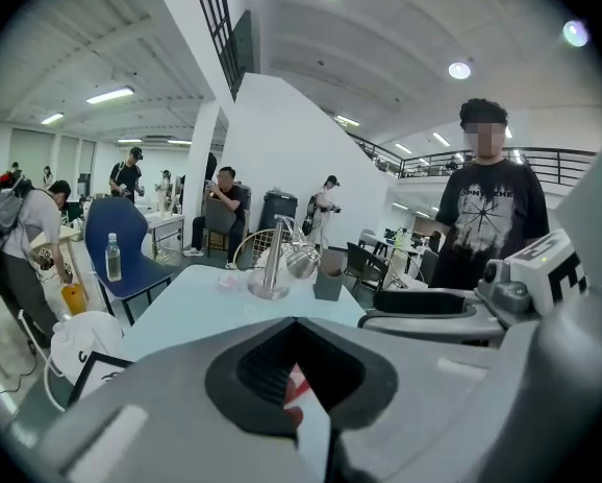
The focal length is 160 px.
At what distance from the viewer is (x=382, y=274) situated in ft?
4.87

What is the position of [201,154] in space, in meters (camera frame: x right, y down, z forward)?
(-1.447, -1.273, 1.881)

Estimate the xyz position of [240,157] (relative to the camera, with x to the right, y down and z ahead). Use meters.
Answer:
(-1.170, -1.642, 2.699)

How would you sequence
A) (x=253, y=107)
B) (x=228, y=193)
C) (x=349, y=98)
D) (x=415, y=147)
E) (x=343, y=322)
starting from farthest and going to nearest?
(x=415, y=147), (x=349, y=98), (x=253, y=107), (x=228, y=193), (x=343, y=322)

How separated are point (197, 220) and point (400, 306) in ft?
6.93

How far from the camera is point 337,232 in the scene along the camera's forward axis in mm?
3552

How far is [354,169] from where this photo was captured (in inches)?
128.62

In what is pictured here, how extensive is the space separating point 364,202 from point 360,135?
4339 mm

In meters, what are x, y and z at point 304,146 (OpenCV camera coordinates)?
(0.088, -1.931, 2.910)

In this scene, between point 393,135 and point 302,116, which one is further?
point 393,135

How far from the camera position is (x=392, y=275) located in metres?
1.38

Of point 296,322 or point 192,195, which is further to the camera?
point 192,195

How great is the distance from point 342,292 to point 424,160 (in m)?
6.54

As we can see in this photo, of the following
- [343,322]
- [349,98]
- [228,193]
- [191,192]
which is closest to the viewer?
[343,322]

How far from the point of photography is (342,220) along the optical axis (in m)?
3.50

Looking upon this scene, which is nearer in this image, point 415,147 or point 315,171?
point 315,171

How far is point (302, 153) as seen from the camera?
9.643 feet

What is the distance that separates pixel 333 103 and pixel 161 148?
21.067ft

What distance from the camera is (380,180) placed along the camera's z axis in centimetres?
347.3

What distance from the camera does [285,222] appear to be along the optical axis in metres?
0.43

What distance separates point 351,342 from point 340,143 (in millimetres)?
3781

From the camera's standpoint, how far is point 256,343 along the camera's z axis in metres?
0.07

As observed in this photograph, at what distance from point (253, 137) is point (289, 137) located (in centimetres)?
70.3
